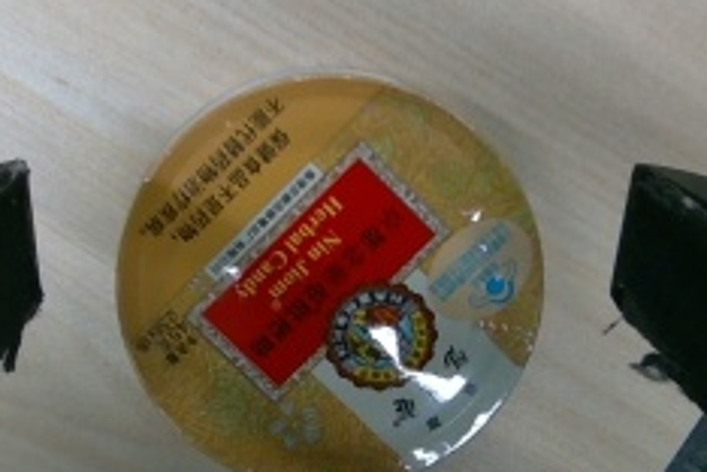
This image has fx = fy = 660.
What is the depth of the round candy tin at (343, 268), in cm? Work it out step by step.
Real span ≈ 6.7 cm
Endpoints: (182, 430), (476, 135)
Apparent span = √((476 − 182)² + (430 − 135)²) = 416 px
Depth = focal length × real span / apparent span = 660 × 6.7 / 416 = 10.6 cm
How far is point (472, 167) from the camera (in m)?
0.10
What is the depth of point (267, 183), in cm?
10.5
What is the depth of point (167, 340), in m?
0.11
